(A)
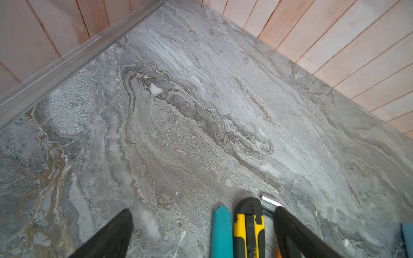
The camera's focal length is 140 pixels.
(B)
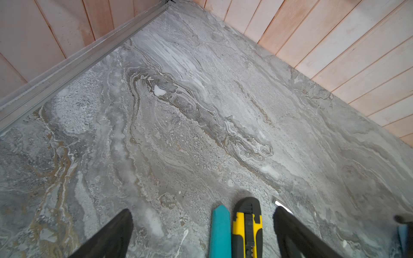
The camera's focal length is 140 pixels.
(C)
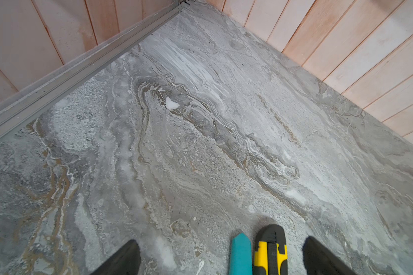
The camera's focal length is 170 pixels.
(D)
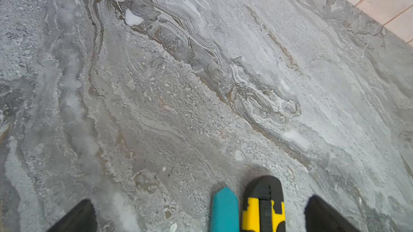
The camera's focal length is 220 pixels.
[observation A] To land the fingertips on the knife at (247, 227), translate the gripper 5.9 centimeters to the right, 9.4 centimeters down and 5.1 centimeters forward.
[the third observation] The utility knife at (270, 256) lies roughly 12.8 centimeters from the fingertips.
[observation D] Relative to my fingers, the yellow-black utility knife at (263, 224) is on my right.
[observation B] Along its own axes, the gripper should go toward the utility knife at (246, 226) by 5.8 centimeters to the right and 9.6 centimeters down.
